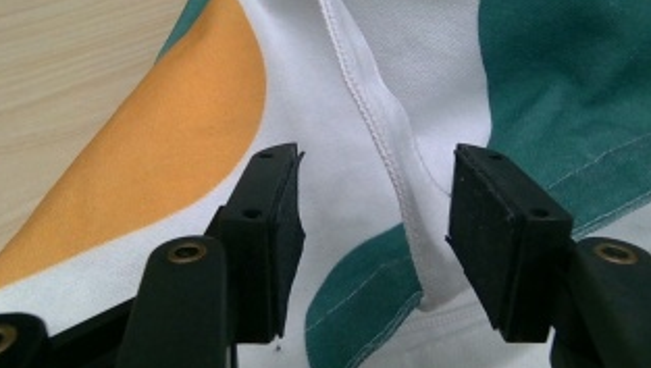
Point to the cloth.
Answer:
(375, 127)

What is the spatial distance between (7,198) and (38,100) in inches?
2.25

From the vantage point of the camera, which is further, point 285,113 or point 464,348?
point 285,113

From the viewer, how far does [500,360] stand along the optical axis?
131mm

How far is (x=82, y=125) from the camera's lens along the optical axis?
218mm

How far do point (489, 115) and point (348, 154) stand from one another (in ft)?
0.197

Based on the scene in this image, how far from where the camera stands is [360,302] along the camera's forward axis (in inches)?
5.31

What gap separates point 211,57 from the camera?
0.167 meters

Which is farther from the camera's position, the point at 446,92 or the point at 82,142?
the point at 82,142

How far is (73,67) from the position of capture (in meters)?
0.240

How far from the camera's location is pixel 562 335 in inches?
2.89

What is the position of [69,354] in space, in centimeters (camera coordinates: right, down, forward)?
(-3.7, 2.5, 6.7)

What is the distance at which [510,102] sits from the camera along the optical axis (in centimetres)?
17.4

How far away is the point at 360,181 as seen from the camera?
6.32 inches

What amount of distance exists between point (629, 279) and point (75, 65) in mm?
261

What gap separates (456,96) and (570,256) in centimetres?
11.0

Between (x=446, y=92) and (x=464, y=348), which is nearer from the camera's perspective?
(x=464, y=348)

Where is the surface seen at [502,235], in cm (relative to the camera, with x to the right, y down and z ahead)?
(3.2, 0.9, 8.0)
